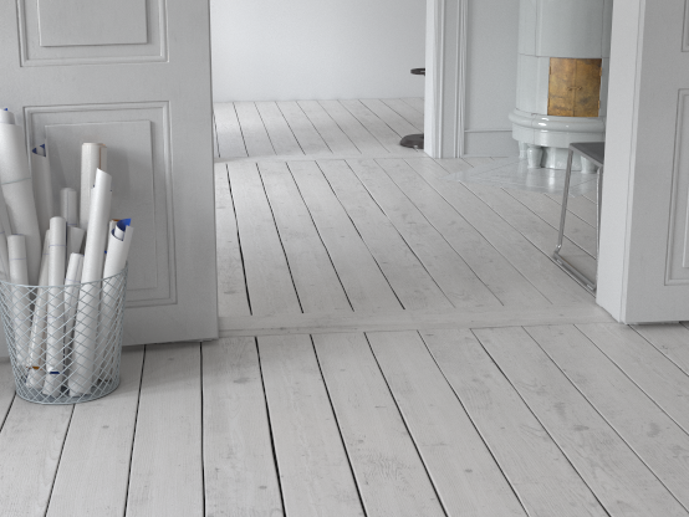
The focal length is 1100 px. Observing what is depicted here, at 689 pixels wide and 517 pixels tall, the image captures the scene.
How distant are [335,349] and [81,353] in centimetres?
82

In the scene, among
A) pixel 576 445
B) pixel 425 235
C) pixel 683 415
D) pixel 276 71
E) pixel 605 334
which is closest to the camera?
pixel 576 445

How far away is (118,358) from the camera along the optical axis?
3.08 metres

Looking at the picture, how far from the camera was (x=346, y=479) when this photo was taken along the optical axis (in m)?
2.59

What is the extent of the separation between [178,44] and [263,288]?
114 cm

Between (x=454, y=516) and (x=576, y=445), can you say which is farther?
(x=576, y=445)

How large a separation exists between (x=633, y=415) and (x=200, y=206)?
1.37 metres

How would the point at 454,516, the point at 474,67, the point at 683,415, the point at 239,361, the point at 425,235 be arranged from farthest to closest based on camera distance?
the point at 474,67 → the point at 425,235 → the point at 239,361 → the point at 683,415 → the point at 454,516

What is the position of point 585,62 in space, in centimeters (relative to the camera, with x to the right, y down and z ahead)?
(128, -104, 592)

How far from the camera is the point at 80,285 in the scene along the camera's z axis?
9.88ft

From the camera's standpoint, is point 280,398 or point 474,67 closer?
point 280,398

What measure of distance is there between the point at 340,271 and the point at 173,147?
1177 millimetres

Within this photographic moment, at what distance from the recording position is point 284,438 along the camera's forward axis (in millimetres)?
2795

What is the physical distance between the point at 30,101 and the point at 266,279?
52.1 inches

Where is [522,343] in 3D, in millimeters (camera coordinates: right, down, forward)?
(553, 264, 3477)

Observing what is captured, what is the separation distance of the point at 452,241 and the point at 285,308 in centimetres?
112

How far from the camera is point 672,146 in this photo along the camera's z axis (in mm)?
3460

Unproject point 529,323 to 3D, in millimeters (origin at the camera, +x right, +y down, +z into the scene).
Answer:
(602, 213, 3658)

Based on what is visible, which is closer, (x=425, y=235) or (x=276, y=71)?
(x=425, y=235)

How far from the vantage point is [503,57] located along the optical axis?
6463 millimetres

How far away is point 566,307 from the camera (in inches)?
150

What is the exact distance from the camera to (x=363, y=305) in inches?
151

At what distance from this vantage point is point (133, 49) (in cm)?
314
